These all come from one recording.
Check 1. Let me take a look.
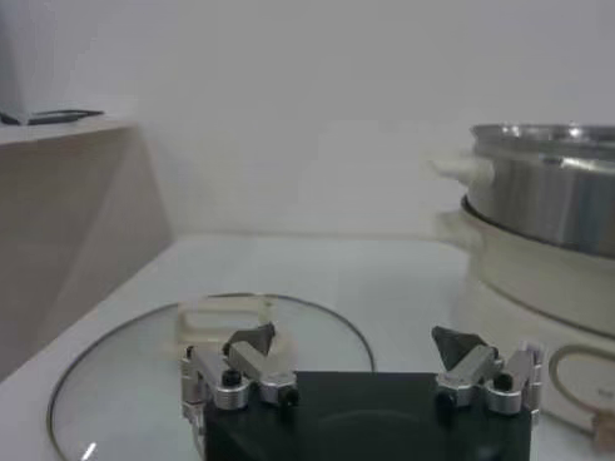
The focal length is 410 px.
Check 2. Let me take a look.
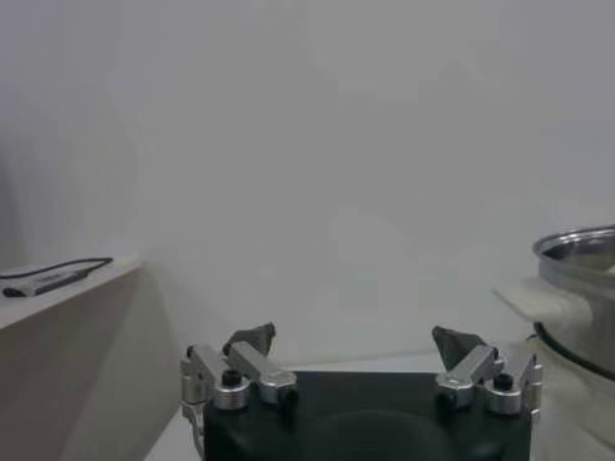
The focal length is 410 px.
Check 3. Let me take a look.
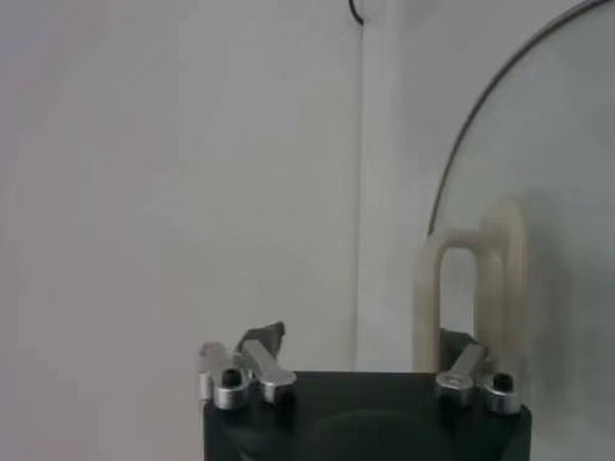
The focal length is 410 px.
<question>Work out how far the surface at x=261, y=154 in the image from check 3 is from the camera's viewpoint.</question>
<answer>around 0.571 m</answer>
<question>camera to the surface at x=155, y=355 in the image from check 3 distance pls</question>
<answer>around 0.556 m</answer>
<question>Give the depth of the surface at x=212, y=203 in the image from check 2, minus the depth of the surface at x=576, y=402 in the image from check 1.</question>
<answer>0.389 m</answer>
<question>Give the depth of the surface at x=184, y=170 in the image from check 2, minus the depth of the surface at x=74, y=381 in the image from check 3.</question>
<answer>0.135 m</answer>
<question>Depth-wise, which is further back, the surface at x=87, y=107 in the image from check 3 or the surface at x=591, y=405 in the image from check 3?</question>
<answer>the surface at x=87, y=107 in the image from check 3</answer>
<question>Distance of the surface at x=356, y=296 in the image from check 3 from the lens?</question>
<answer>around 0.569 m</answer>
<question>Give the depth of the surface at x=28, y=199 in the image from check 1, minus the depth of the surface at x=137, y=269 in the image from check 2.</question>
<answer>0.116 m</answer>
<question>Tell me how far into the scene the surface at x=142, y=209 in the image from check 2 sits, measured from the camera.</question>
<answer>around 0.697 m</answer>
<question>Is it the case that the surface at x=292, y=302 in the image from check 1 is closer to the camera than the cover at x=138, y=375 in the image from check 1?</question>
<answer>no</answer>
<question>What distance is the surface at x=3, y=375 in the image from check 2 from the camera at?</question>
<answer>around 0.751 m</answer>
